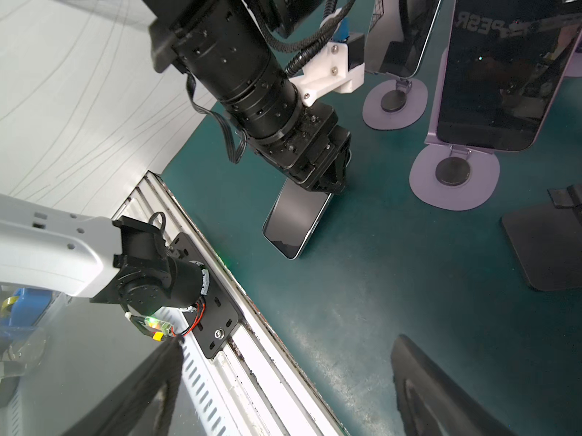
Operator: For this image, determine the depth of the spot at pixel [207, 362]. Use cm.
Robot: 33.3 cm.
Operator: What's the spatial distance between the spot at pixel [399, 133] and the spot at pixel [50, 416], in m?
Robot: 0.712 m.
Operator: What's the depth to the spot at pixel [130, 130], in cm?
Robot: 49.8 cm.
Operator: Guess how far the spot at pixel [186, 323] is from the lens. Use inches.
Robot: 14.4 in.
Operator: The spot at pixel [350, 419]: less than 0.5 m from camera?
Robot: Yes.
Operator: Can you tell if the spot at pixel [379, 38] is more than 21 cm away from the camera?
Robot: Yes.
